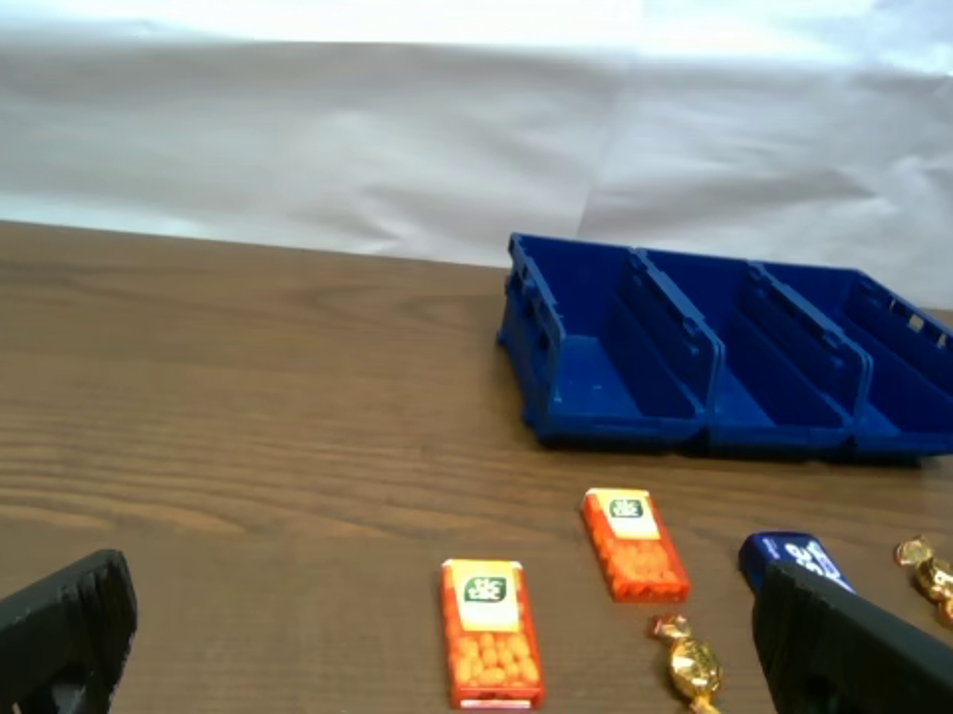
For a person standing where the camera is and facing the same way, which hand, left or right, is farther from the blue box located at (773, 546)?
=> left
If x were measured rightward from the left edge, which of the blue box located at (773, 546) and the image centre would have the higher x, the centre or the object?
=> the object
